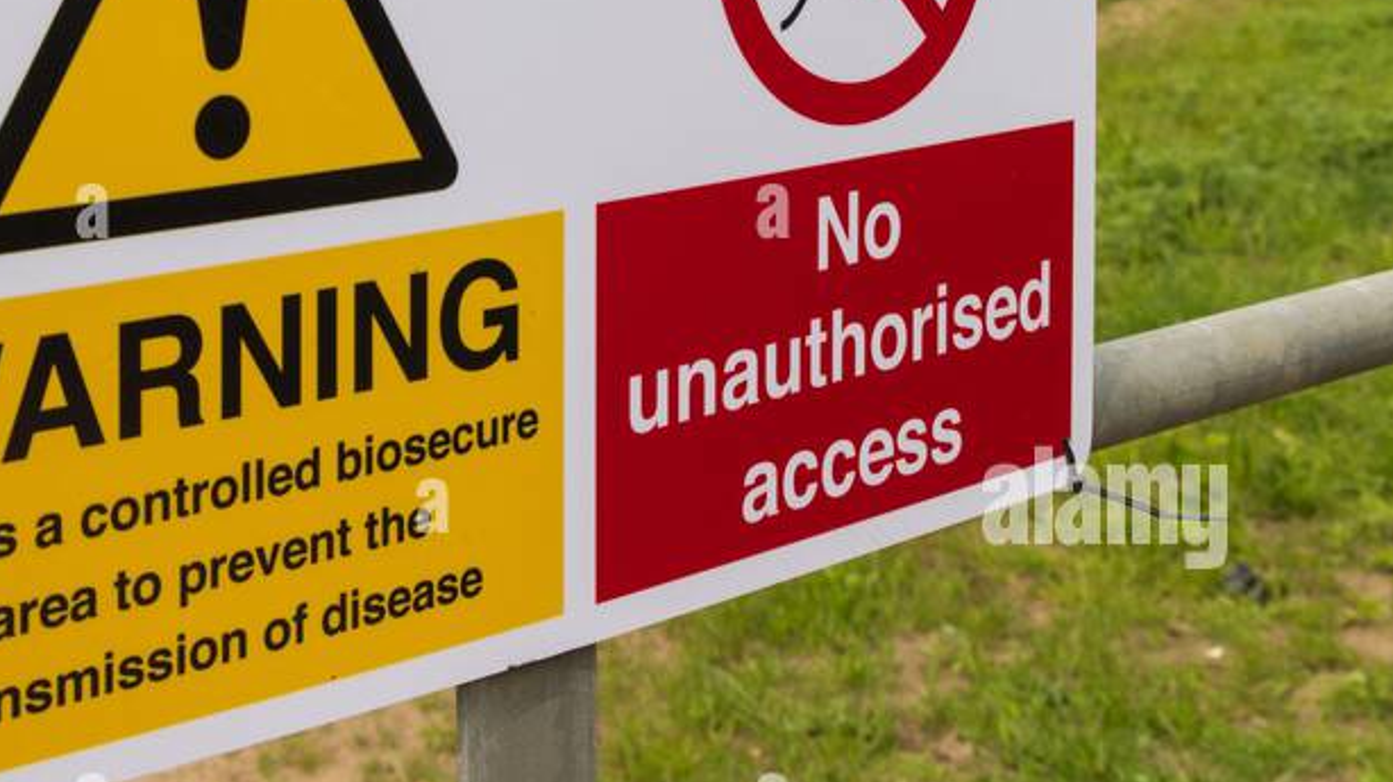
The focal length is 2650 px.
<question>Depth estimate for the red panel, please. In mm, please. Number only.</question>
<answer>699</answer>
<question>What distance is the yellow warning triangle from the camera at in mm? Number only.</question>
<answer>575</answer>
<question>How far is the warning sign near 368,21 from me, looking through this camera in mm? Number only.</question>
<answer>598</answer>
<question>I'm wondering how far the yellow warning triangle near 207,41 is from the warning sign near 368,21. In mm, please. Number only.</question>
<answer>42</answer>
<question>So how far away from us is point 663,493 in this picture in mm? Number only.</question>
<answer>667</answer>
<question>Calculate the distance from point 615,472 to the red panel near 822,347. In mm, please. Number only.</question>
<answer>75</answer>
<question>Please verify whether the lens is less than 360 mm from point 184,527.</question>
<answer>No.</answer>
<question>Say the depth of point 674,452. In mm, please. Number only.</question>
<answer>669</answer>
